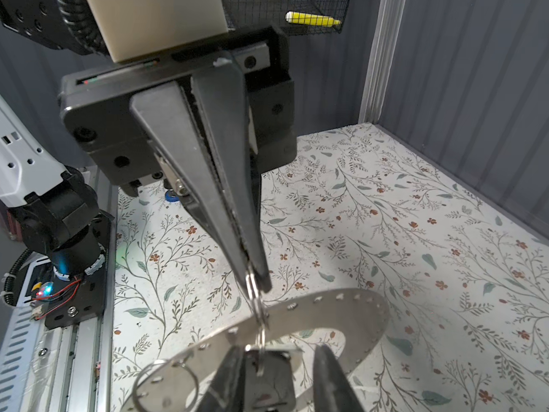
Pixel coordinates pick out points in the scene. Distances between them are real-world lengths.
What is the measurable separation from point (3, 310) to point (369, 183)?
2.158ft

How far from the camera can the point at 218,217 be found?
98 millimetres

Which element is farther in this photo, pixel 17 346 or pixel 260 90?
pixel 17 346

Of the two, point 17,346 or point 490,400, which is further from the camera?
point 17,346

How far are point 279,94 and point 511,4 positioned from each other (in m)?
0.619

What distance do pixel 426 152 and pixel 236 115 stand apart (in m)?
0.769

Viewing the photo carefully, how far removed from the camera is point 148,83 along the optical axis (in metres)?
0.113

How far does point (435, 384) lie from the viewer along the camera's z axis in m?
0.336

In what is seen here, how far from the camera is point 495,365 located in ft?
1.150

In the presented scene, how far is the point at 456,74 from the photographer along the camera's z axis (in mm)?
617

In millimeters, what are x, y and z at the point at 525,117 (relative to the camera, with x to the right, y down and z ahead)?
(468, -155, 515)

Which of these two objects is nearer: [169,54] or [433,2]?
[169,54]

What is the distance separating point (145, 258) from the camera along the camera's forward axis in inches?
18.97

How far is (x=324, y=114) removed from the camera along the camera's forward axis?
83.5 centimetres

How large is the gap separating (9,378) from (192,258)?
0.247m

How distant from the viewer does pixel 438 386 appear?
1.100 feet

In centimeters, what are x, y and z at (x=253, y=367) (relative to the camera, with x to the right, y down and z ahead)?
(-0.6, 4.4, 8.4)

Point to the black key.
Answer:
(267, 386)

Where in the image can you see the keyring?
(328, 316)
